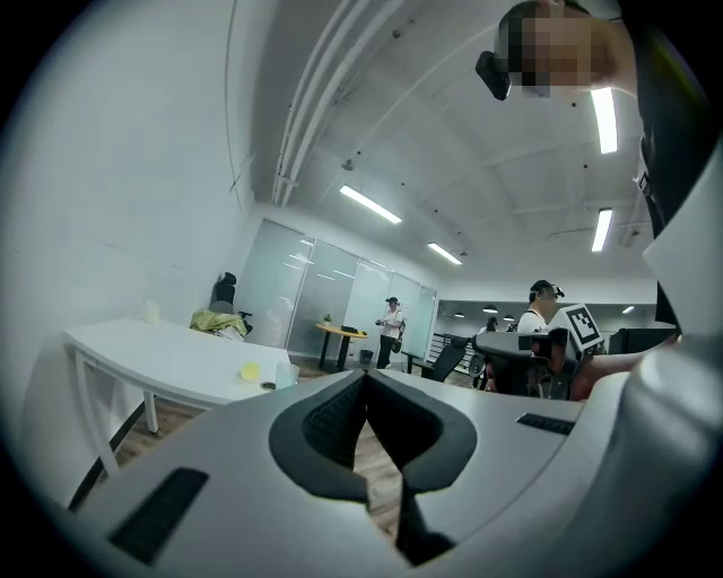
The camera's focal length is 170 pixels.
Q: Give me the range from the camera to the surface at (461,250). A rough figure will do.
A: 4.1 m
Q: Give me the range from the camera to the cup at (287,373). A rough figure will do.
A: 0.5 m
Q: Give me the range from the camera to the surface at (498,271). A rough figure will do.
A: 3.8 m
Q: Give me the range from the camera to the surface at (425,241). A rough figure will do.
A: 4.2 m
Q: Give me the range from the camera to the surface at (243,247). A rough figure will do.
A: 2.4 m
